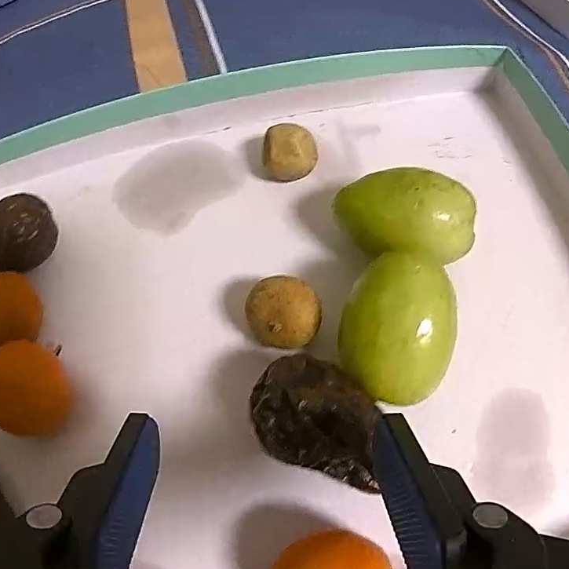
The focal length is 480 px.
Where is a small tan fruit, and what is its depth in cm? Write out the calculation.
Position in the image: (284, 308)
Edge pixels: (246, 312), (321, 312)
Apparent size = 321 - 246 = 75 px
True size ≈ 2.5 cm
Depth = focal length * true size / apparent size = 480 * 2.5 / 75 = 16.0 cm
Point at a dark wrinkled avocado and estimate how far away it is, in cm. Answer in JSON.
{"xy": [18, 231], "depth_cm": 17.7}
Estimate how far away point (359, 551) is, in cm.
12.4
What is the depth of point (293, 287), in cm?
16.1
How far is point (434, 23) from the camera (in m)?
0.243
